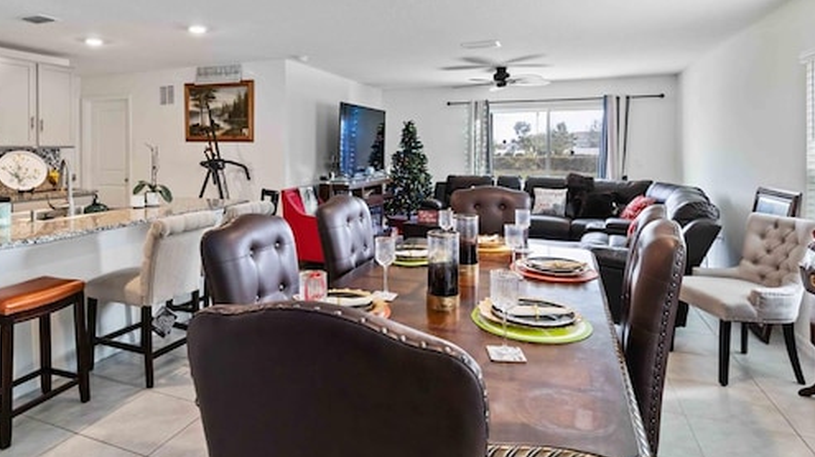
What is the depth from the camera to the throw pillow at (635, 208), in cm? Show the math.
Edges: (622, 218), (649, 197)
True span parallel to the image plane: about 38.4 cm
Span in pixels = sqrt((649 - 622)^2 + (218 - 197)^2) = 34 px
Focal length: about 510 px
Distance from the camera = focal length * true span / span in pixels = 510 * 38.4 / 34 = 576.0 cm
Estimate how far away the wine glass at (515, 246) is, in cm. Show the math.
Edges: (511, 224), (516, 269)
True span parallel to the image plane: about 22.5 cm
Span in pixels = sqrt((516 - 511)^2 + (269 - 224)^2) = 45 px
Distance from the camera = focal length * true span / span in pixels = 510 * 22.5 / 45 = 255.0 cm
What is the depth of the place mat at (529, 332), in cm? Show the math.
Edges: (470, 314), (589, 337)
True span parallel to the image plane: about 34.5 cm
Span in pixels = sqrt((589 - 470)^2 + (337 - 314)^2) = 121 px
Distance from the camera = focal length * true span / span in pixels = 510 * 34.5 / 121 = 145.4 cm
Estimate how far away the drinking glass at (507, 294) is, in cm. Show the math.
Edges: (506, 268), (506, 315)
True span parallel to the image plane: about 13.3 cm
Span in pixels = 315 - 268 = 47 px
Distance from the camera = focal length * true span / span in pixels = 510 * 13.3 / 47 = 144.3 cm
